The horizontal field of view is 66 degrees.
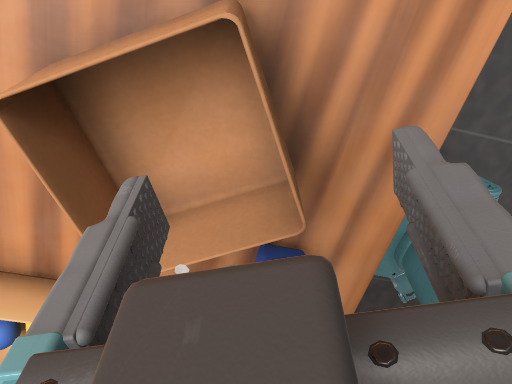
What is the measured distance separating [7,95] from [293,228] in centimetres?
20.5

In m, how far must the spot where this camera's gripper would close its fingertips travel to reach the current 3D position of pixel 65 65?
0.17

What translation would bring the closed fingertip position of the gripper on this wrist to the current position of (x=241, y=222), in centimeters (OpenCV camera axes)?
(-1.8, 2.9, 16.7)

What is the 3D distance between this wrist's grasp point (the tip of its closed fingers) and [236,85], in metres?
0.18

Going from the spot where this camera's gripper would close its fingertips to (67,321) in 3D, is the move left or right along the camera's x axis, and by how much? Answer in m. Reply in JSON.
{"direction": "left", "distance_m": 0.054}

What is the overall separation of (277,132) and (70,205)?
15.7 cm

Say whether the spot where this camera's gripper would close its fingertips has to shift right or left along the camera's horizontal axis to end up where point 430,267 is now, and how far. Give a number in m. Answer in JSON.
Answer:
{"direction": "right", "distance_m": 0.046}

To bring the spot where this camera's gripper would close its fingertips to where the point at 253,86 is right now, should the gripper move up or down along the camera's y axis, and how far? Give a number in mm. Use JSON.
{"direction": "up", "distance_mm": 81}

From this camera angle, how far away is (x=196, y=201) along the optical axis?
370 mm

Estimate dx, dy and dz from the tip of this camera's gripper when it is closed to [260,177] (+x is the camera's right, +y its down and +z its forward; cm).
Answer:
(-0.2, -0.9, 20.1)

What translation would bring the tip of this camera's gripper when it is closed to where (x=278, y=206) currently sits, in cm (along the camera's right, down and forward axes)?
(1.3, 1.6, 16.9)

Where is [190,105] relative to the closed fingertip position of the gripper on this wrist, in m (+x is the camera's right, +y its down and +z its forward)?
(-0.060, -0.067, 0.164)

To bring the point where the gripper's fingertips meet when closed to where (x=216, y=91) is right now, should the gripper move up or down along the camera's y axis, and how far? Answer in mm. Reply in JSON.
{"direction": "up", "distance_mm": 77}

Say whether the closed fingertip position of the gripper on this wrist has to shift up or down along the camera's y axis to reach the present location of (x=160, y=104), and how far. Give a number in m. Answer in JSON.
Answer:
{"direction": "up", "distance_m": 0.067}

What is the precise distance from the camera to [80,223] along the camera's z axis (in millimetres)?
287

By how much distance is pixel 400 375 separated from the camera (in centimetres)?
6.1

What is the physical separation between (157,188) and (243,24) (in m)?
0.18

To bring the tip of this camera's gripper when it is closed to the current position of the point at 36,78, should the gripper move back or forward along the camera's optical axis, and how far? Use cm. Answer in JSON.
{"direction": "forward", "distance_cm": 8.1}

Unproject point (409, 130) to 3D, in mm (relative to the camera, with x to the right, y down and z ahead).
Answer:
(54, -22, 139)

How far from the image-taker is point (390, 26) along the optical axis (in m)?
0.30
